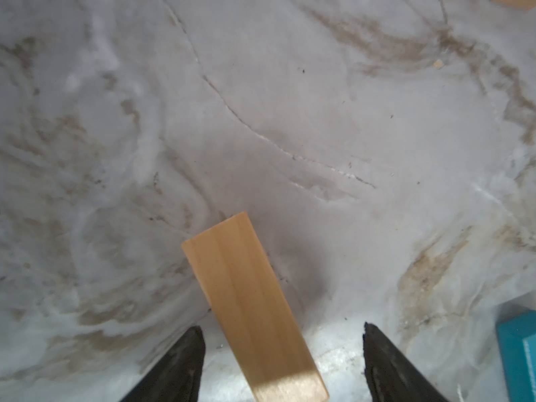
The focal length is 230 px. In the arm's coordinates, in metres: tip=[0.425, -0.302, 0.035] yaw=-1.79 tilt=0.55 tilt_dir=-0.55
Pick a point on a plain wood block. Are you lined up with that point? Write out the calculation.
Plain wood block: pixel (244, 296)
Spot straight below the gripper: (283, 336)
Gap right in the picture ≈ -0.017 m
Gap up in the picture ≈ 0.018 m
Picture right, in the arm's axes = (cos(yaw), sin(yaw)) = (cos(-1.79), sin(-1.79)) = (-0.217, -0.976)
Picture up, in the arm's axes = (-sin(yaw), cos(yaw)) = (0.976, -0.217)
Move = gap right * picture right + gap up * picture up = -0.017 * (-0.217, -0.976) + 0.018 * (0.976, -0.217) = (0.021, 0.013) m
New position = tip + move = (0.425, -0.302) + (0.021, 0.013) = (0.446, -0.289) m
Length of the move = sqrt(0.021^2 + 0.013^2) = 0.025 m
Lined up (within 0.02 m)? 0.025 >= 0.02, so no
